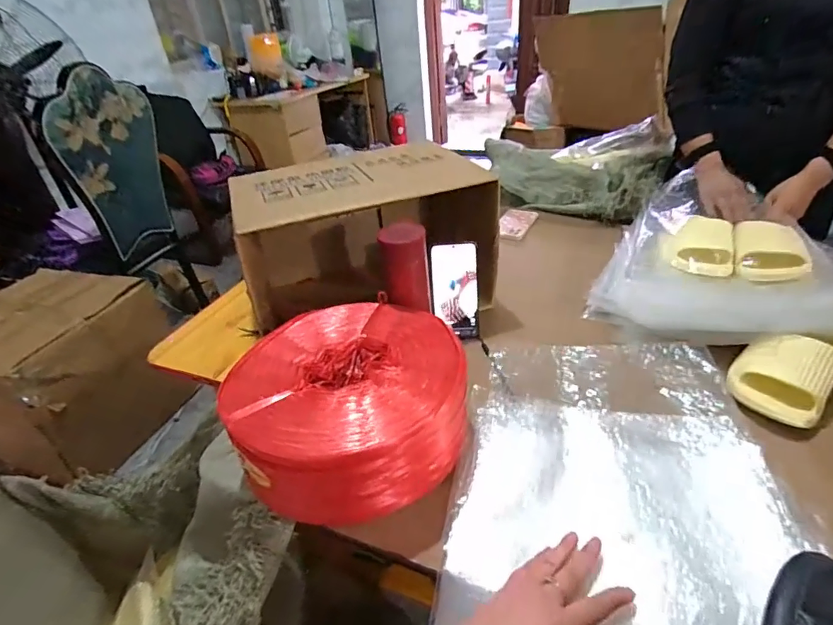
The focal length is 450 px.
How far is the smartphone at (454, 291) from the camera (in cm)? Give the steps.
Opposite edges: (457, 243), (460, 338)
Physical size parallel to the image plane ≈ 15.8 cm
Apparent size = sqrt((460 - 457)^2 + (338 - 243)^2) = 95 px
Depth = focal length * physical size / apparent size = 450 * 15.8 / 95 = 74.8 cm
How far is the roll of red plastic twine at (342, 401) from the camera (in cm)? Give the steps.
Opposite edges: (217, 410), (467, 410)
Physical size parallel to the image plane ≈ 32.1 cm
Apparent size = 467 - 217 = 250 px
Depth = focal length * physical size / apparent size = 450 * 32.1 / 250 = 57.8 cm
